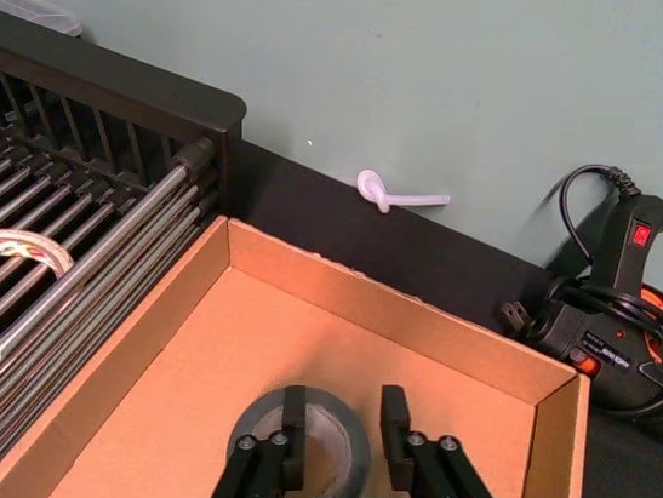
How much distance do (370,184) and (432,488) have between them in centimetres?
21.8

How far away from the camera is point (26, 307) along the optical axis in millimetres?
247

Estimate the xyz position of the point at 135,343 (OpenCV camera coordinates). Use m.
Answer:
(-0.090, 0.043, 0.217)

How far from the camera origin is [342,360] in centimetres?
25.5

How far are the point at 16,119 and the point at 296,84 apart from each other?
0.188m

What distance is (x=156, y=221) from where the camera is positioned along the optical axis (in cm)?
21.9

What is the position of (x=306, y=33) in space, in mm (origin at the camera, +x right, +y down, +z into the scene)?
(-16, -133, 296)

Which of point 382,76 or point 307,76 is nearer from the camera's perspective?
point 382,76

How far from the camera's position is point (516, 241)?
0.324m

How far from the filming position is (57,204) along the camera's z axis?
28.9cm

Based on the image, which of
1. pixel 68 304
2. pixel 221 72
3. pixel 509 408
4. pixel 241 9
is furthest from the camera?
pixel 221 72

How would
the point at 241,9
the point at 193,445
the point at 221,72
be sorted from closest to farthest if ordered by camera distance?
the point at 193,445
the point at 241,9
the point at 221,72

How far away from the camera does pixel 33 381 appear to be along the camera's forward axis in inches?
6.96

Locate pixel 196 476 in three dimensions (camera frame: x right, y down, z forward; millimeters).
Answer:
(-60, 101, 208)

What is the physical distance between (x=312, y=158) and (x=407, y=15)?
5.09 inches

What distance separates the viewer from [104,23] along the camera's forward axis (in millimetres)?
367

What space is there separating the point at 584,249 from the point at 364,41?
175 millimetres

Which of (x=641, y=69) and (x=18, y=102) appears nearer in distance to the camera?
(x=641, y=69)

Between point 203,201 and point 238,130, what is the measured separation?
0.042 meters

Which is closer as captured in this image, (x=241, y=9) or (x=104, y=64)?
(x=104, y=64)

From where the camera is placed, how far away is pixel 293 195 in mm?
335

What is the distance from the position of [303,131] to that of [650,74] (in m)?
0.209

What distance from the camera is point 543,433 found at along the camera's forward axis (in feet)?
0.747
